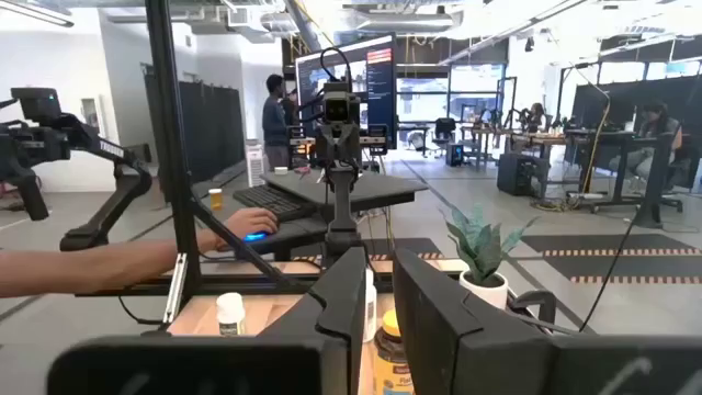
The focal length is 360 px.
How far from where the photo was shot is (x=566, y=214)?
13.394 feet

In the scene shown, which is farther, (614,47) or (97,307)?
(614,47)

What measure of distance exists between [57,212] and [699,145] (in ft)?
24.25

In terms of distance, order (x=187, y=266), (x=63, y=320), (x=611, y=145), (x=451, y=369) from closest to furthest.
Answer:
1. (x=451, y=369)
2. (x=187, y=266)
3. (x=63, y=320)
4. (x=611, y=145)

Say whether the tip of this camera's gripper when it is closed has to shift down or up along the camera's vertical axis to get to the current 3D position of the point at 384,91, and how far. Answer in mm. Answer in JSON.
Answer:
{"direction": "up", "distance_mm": 378}

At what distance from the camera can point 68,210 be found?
4200mm

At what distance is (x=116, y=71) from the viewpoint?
4906 millimetres

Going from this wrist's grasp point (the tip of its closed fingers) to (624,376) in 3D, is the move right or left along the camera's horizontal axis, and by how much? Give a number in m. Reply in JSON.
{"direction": "right", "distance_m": 0.017}

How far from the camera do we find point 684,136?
12.667 ft

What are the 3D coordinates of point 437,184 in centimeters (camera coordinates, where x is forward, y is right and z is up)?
(507.2, 125.8, 21.6)

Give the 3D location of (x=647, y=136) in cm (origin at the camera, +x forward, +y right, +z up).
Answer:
(387.5, 329.7, 70.0)

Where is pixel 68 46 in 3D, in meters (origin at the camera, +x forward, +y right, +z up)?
(4.605, -3.674, 2.010)

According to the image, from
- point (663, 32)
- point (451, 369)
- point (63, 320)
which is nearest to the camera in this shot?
point (451, 369)

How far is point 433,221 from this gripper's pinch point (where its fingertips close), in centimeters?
391.3

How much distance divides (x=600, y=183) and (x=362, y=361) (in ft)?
16.78

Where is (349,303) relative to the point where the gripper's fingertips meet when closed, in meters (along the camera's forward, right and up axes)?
(-0.039, -0.010, -0.002)

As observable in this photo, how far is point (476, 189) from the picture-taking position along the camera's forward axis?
506.9 cm

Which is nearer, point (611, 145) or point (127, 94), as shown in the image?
point (611, 145)

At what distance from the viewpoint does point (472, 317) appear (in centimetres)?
6.3

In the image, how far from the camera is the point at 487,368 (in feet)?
0.16

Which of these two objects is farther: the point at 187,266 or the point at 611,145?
the point at 611,145

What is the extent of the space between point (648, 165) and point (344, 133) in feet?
16.07

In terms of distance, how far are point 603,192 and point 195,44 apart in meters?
6.08

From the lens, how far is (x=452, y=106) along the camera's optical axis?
5.57 metres

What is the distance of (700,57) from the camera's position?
4394 mm

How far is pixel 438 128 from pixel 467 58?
45.45 inches

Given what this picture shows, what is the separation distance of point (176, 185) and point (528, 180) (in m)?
4.87
